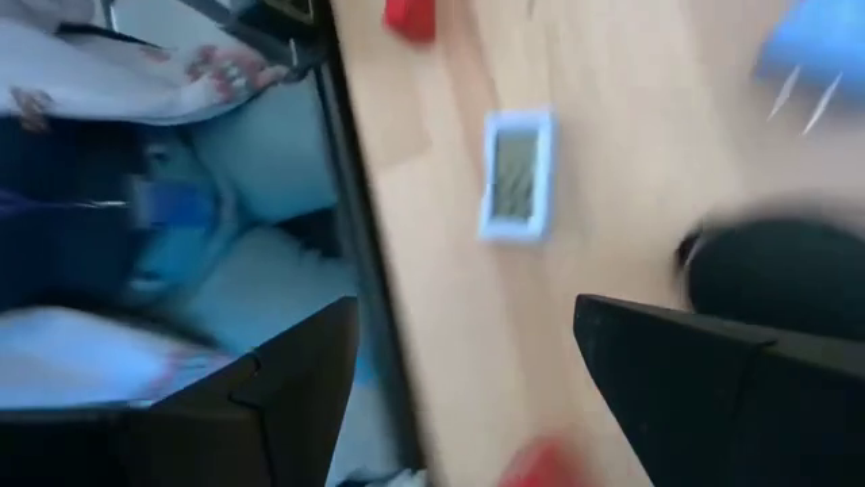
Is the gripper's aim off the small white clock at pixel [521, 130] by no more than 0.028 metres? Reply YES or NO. NO
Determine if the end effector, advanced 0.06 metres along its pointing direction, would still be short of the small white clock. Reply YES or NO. YES
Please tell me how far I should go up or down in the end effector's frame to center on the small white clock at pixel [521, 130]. up by 0.030 metres
